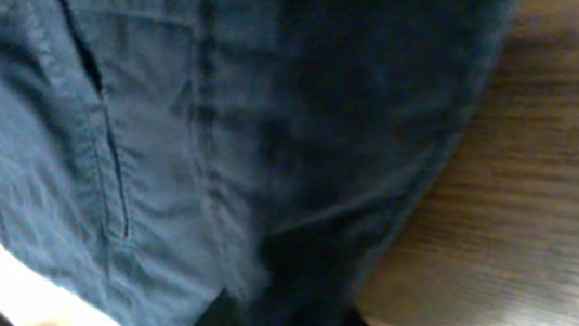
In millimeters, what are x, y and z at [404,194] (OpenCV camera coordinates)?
(23, 6, 72)

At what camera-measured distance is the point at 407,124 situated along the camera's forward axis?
0.065 meters

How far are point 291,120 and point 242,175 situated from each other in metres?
0.019

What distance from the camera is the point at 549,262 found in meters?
0.064

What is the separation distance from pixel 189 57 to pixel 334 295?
0.062 meters

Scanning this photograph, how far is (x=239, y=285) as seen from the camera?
9.0 centimetres

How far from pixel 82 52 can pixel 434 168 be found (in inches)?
3.87

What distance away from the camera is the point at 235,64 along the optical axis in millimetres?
72

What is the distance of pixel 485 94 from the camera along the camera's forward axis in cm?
6.0

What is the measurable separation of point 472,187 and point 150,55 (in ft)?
0.251

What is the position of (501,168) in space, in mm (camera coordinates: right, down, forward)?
(38, 1, 63)

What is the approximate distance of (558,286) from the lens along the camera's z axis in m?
0.064

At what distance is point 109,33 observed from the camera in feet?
0.294

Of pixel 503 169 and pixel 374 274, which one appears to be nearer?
pixel 503 169

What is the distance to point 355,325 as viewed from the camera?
6.6 centimetres

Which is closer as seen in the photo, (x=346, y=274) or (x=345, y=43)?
(x=345, y=43)

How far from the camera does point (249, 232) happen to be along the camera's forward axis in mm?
84

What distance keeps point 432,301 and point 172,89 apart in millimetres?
78

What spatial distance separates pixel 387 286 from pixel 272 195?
0.037 metres

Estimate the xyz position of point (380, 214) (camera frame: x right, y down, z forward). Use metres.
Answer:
(0.019, 0.011, 0.075)
